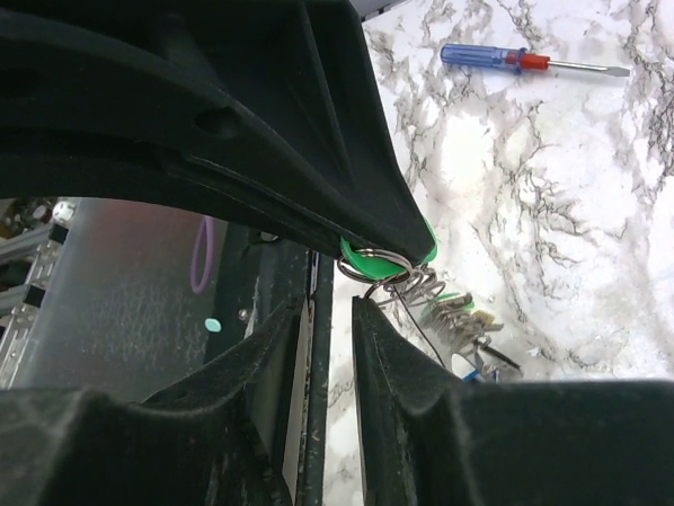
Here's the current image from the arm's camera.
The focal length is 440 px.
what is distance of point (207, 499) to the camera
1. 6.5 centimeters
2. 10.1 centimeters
1. 6.5 centimeters
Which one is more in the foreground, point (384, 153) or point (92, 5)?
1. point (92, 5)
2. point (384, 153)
1. point (92, 5)
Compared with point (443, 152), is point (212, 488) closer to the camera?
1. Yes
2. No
1. Yes
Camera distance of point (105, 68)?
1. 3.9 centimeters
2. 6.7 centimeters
2. 6.7 centimeters
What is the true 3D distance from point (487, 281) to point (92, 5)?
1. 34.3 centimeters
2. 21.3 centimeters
1. 34.3 centimeters
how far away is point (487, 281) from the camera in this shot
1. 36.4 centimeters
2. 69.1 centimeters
1. 36.4 centimeters
